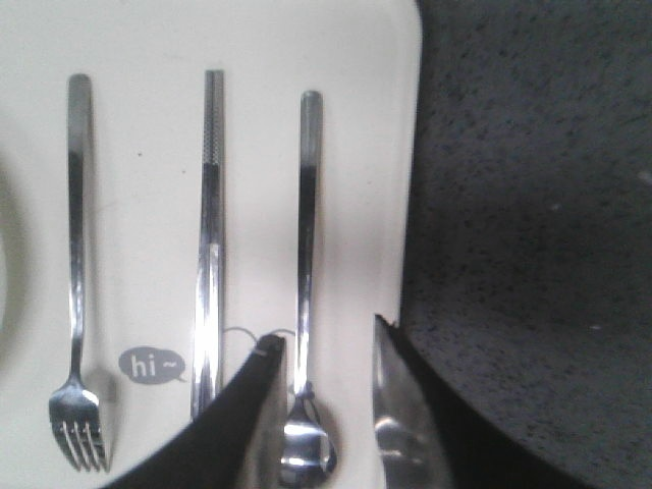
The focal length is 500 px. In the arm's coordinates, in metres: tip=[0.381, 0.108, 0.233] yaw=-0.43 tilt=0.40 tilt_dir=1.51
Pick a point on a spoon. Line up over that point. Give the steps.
Spoon: at (309, 460)
Spot straight below the gripper: (371, 307)
Error right in the picture ~ -0.031 m
Error up in the picture ~ -0.070 m
Picture right, in the arm's axes = (cos(yaw), sin(yaw)) = (cos(-0.43), sin(-0.43)) = (0.909, -0.417)
Picture up, in the arm's axes = (-sin(yaw), cos(yaw)) = (0.417, 0.909)
Move = error right * picture right + error up * picture up = -0.031 * (0.909, -0.417) + (-0.070) * (0.417, 0.909) = (-0.057, -0.051) m
New position = tip + move = (0.381, 0.108) + (-0.057, -0.051) = (0.324, 0.057) m
Distance to move = sqrt((-0.057)**2 + (-0.051)**2) = 0.076 m
Lined up to begin with (within 0.02 m)? 0.076 >= 0.02, so no
